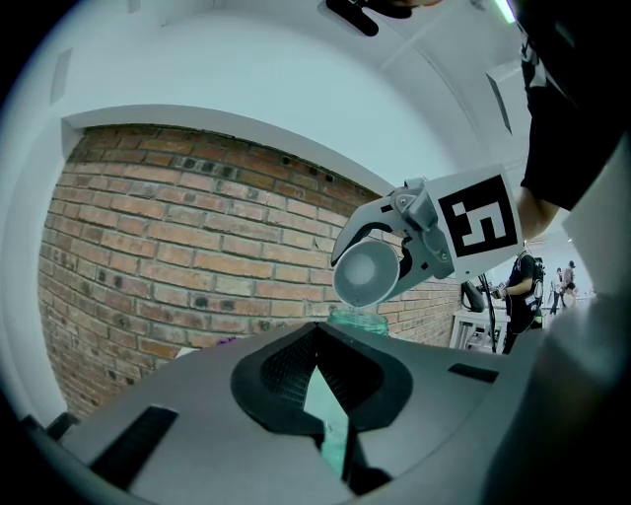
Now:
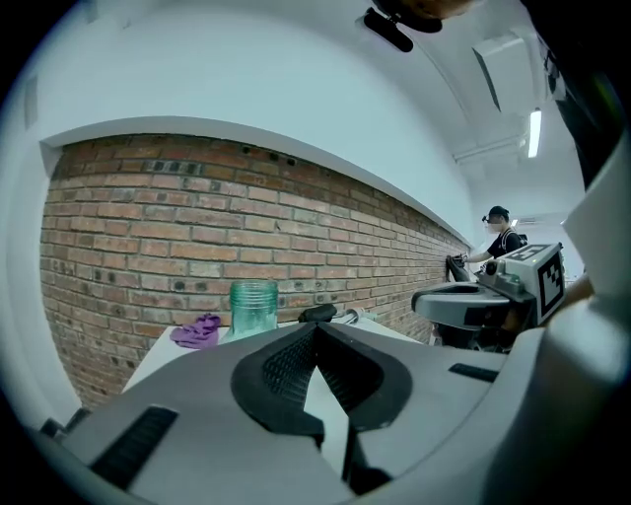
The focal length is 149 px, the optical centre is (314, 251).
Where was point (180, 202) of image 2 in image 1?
[211, 207]
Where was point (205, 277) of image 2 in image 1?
[233, 295]
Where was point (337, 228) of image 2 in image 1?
hidden
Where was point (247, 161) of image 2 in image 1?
[287, 172]
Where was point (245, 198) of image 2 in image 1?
[283, 211]
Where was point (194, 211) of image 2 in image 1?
[227, 218]
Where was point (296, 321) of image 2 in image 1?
hidden
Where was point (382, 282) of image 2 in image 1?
[408, 306]
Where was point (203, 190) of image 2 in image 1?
[239, 197]
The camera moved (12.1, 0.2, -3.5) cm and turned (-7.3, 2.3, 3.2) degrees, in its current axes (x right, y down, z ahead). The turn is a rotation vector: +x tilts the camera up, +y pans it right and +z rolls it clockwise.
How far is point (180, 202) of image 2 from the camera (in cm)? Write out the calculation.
Match in image 1: (211, 207)
Lens distortion: too large to triangulate
Depth by eye ≈ 39.4 cm
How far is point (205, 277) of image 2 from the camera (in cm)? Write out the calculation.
Match in image 1: (233, 295)
Lens distortion: too large to triangulate
Depth by eye ≈ 43.7 cm
